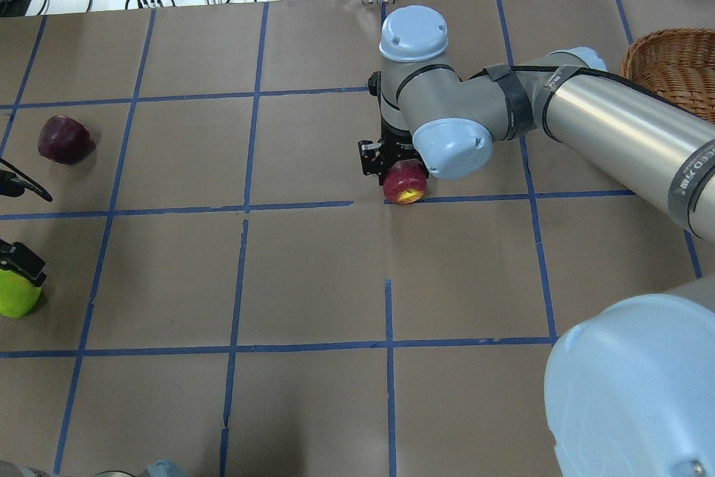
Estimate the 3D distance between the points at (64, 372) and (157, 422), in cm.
17.7
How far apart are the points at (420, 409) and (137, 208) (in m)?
0.585
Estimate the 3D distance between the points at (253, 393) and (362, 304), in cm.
20.8
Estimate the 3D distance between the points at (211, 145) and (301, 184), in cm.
19.2
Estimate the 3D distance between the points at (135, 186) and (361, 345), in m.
0.497
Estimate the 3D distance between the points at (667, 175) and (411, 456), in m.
0.524
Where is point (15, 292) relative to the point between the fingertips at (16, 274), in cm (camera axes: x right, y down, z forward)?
1.8, 2.3, -2.7
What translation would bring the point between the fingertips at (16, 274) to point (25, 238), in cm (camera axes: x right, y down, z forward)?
-4.2, -5.1, 8.3
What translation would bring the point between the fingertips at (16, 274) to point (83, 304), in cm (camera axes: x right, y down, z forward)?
8.8, 5.3, 2.8
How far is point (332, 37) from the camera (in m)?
1.038
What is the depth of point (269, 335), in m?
0.800
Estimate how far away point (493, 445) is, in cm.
72.0
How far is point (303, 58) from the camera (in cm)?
102.8
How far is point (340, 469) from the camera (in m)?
0.718
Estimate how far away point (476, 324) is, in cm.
79.2
